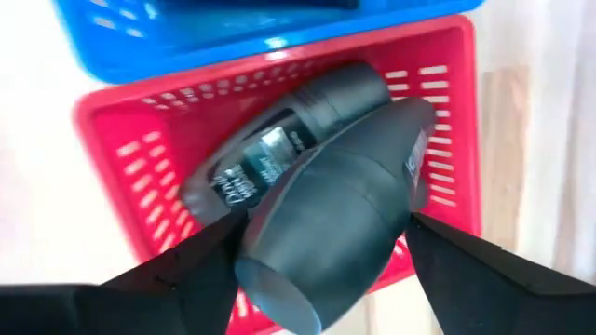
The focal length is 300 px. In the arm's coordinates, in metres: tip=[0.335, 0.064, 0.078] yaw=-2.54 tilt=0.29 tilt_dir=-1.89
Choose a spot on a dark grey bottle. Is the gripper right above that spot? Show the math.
Dark grey bottle: pixel (326, 232)
Going straight down, the gripper lands at: (328, 223)
Offset right in the picture ≈ -0.010 m
Offset up in the picture ≈ 0.008 m (measured parallel to the ground, though from here the point appears below the landing spot)
Picture right, in the arm's axes = (cos(yaw), sin(yaw)) = (cos(-2.54), sin(-2.54)) = (-0.824, -0.566)
Picture up, in the arm's axes = (-sin(yaw), cos(yaw)) = (0.566, -0.824)
Move = offset right × picture right + offset up × picture up = -0.010 × (-0.824, -0.566) + 0.008 × (0.566, -0.824) = (0.013, -0.001) m
Goal = tip + move = (0.335, 0.064) + (0.013, -0.001) = (0.348, 0.063) m
Distance to move = √(0.013² + (-0.001)²) = 0.013 m
Lined up (within 0.02 m)? 0.013 < 0.02, so yes
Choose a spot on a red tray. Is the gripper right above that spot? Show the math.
Red tray: pixel (130, 177)
Going straight down, the gripper lands at: (328, 223)
Offset right in the picture ≈ -0.072 m
Offset up in the picture ≈ 0.015 m
Picture right, in the arm's axes = (cos(yaw), sin(yaw)) = (cos(-2.54), sin(-2.54)) = (-0.824, -0.566)
Picture up, in the arm's axes = (-sin(yaw), cos(yaw)) = (0.566, -0.824)
Move = offset right × picture right + offset up × picture up = -0.072 × (-0.824, -0.566) + 0.015 × (0.566, -0.824) = (0.068, 0.028) m
Goal = tip + move = (0.335, 0.064) + (0.068, 0.028) = (0.403, 0.092) m
Distance to move = √(0.068² + 0.028²) = 0.074 m
Lined up (within 0.02 m)? 0.074 ≥ 0.02, so no
